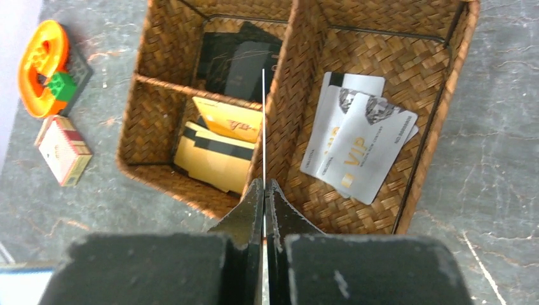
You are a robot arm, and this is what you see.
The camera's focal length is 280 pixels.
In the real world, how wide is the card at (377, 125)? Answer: Roughly 5.2 centimeters.
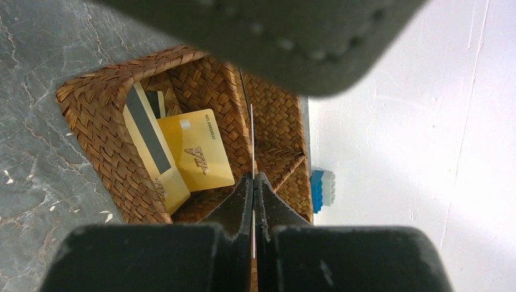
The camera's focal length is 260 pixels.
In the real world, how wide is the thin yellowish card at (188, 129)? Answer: Roughly 5.0 centimeters.
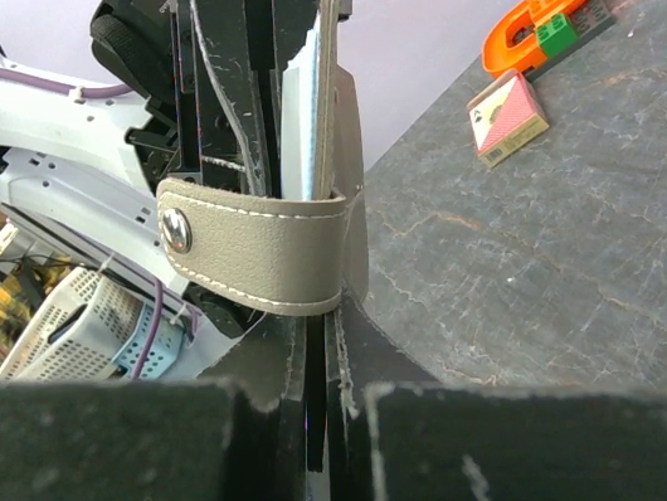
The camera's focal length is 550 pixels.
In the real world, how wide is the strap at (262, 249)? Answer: Roughly 2.1 centimeters.
